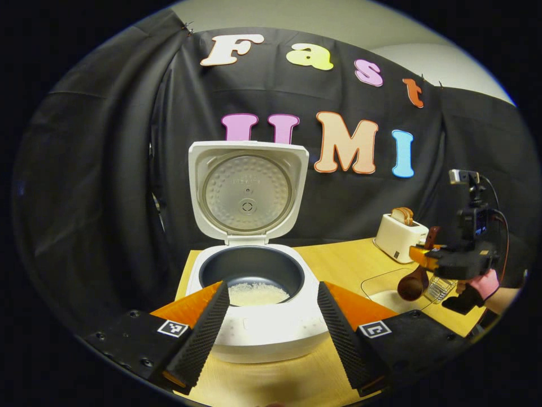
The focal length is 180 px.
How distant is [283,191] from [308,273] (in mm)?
188

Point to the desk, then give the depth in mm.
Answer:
[349, 260], 591 mm

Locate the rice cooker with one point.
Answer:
(253, 283)

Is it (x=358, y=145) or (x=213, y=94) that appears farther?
(x=358, y=145)

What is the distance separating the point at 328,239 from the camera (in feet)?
2.732

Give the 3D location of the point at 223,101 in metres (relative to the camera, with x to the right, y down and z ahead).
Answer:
(-0.192, -0.459, 0.592)

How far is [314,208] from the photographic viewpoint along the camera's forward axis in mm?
771

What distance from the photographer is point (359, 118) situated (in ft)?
2.159

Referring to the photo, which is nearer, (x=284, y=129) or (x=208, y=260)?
(x=208, y=260)

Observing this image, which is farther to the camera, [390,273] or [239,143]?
[390,273]

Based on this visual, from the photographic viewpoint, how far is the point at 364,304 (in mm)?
89

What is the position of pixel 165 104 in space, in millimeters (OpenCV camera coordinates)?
(-404, -427, 497)

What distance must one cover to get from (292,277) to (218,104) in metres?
0.712

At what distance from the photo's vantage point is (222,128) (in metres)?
0.630

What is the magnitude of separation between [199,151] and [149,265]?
56.6 cm

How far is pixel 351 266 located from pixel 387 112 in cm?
82.9

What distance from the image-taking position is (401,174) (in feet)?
2.417

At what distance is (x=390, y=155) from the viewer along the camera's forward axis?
71.9 centimetres

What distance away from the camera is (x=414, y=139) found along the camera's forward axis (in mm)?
681
